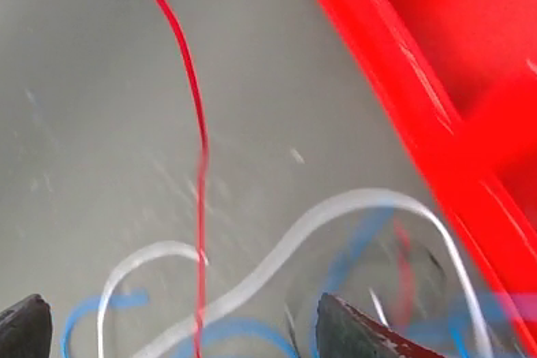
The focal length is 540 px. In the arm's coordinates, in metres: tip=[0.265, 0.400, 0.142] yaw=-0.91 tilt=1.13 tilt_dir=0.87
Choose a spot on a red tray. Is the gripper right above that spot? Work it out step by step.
Red tray: at (484, 17)
Spot straight below the gripper: (286, 325)
Error right in the picture ≈ 0.099 m
Error up in the picture ≈ 0.140 m
Picture right, in the arm's axes = (cos(yaw), sin(yaw)) = (cos(-0.91), sin(-0.91)) = (0.614, -0.790)
Picture up, in the arm's axes = (-sin(yaw), cos(yaw)) = (0.790, 0.614)
Move = error right × picture right + error up × picture up = 0.099 × (0.614, -0.790) + 0.140 × (0.790, 0.614) = (0.171, 0.008) m
Goal = tip + move = (0.265, 0.400) + (0.171, 0.008) = (0.436, 0.408) m
Distance to move = √(0.171² + 0.008²) = 0.171 m
Lined up (within 0.02 m)? 0.171 ≥ 0.02, so no
